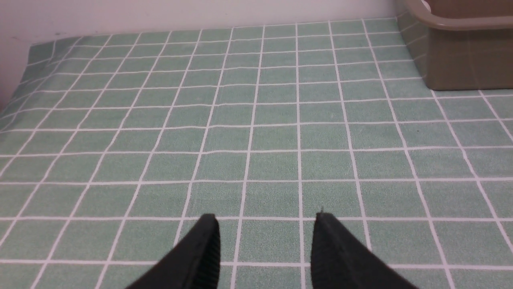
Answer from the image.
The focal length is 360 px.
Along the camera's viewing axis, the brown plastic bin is 34cm out.
